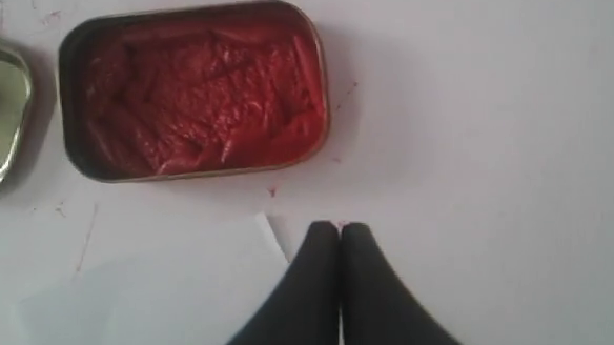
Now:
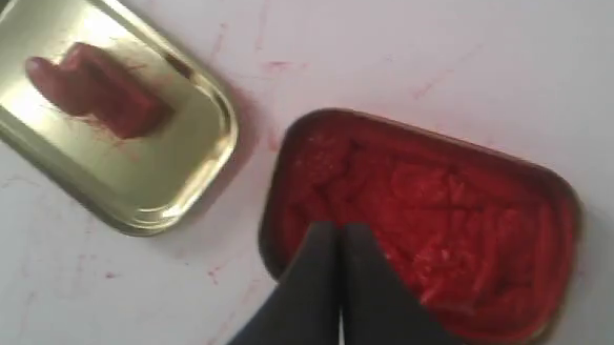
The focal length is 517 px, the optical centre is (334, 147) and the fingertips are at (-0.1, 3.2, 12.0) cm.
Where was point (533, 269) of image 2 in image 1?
[307, 93]
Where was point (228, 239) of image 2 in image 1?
[63, 173]
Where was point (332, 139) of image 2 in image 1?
[110, 51]
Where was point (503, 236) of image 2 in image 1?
[274, 75]
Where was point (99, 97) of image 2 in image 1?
out of view
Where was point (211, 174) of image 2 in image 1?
[18, 125]
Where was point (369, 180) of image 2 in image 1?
[156, 76]
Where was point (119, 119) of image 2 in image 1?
out of view
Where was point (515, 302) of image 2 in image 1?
[302, 125]
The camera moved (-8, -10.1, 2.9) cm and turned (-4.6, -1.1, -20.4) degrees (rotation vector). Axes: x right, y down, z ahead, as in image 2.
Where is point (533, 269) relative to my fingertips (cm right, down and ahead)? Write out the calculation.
Match in image 1: (307, 93)
Lens distortion: small
Corrected for the turn = (307, 93) rotated by (4.6, 1.1, 20.4) degrees = (345, 47)
Disparity in y = 47 - 269 = -222 px
Pixels from centre = 47 - 147 = -100 px
Depth = (focal length * move down - pixels from centre * move ahead) / disparity = (517 * (-10.1) - (-100) * 2.9) / (-222) = (-5221.7 - (-290)) / (-222) = -4931.7 / (-222) = 22.2 cm
Right of the camera = (x - centre x) * depth / focal length = (533 - 334) * 22.2 / 517 = 8.5 cm
Down from the camera = (y - centre y) * depth / focal length = (269 - 147) * 22.2 / 517 = 5.2 cm
Offset = (right, down, depth) - fingertips = (8.5, 5.2, 22.2) - (-0.1, 3.2, 12.0) = (8.6, 2.0, 10.2) cm
Between the fingers? no
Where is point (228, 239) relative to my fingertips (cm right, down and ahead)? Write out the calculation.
Match in image 1: (63, 173)
Lens distortion: small
Corrected for the turn = (63, 173) rotated by (4.6, 1.1, 20.4) degrees = (89, 38)
Disparity in y = 38 - 239 = -201 px
Pixels from centre = 38 - 147 = -109 px
Depth = (focal length * move down - pixels from centre * move ahead) / disparity = (517 * (-10.1) - (-109) * 2.9) / (-201) = (-5221.7 - (-316.1)) / (-201) = -4905.6 / (-201) = 24.4 cm
Right of the camera = (x - centre x) * depth / focal length = (228 - 334) * 24.4 / 517 = -5.0 cm
Down from the camera = (y - centre y) * depth / focal length = (239 - 147) * 24.4 / 517 = 4.3 cm
Offset = (right, down, depth) - fingertips = (-5.0, 4.3, 24.4) - (-0.1, 3.2, 12.0) = (-4.9, 1.1, 12.4) cm
Between the fingers? no
